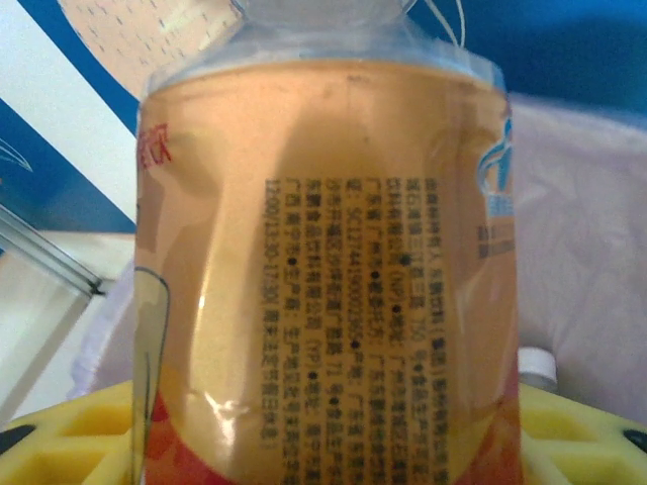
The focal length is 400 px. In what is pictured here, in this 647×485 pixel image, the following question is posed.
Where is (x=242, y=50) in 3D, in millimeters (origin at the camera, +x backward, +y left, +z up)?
(-61, 12, 30)

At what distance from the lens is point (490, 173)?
61mm

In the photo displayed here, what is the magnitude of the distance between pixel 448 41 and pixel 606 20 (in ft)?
0.226

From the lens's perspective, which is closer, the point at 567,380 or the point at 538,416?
the point at 538,416

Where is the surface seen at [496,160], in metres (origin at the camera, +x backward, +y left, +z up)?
(-0.062, -0.027, 0.013)

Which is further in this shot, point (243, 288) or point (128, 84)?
point (128, 84)

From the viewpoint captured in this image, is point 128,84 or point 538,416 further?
point 128,84

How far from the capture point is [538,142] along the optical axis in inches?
7.20

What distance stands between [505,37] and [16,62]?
1.195ft

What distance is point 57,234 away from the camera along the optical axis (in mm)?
612

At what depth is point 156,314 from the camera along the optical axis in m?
0.058

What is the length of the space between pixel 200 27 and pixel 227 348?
251 millimetres

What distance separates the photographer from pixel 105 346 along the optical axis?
18.0 cm

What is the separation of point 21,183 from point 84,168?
5.83 inches

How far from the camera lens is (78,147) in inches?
15.56

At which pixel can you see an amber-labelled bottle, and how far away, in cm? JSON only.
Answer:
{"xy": [324, 263], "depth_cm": 5.3}

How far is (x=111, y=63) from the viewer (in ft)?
0.954

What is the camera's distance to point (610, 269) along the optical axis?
0.191 metres
